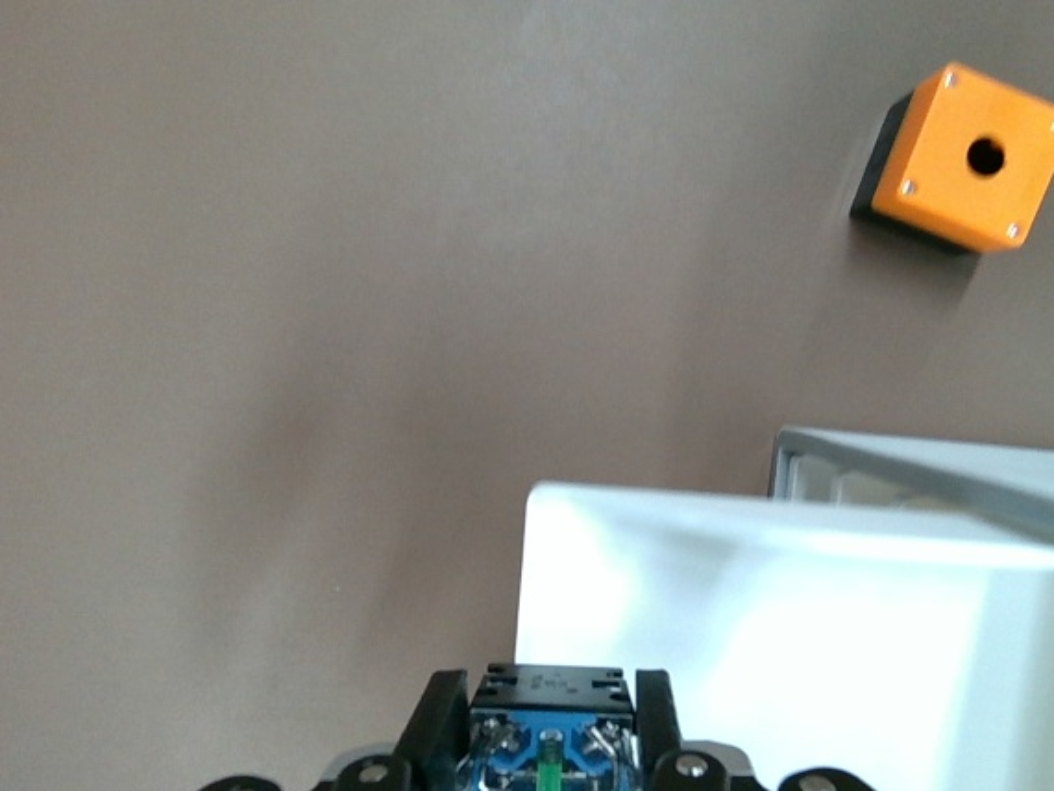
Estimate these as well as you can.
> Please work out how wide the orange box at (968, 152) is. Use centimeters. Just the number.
9.6
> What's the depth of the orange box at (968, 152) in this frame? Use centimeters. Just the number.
37.7
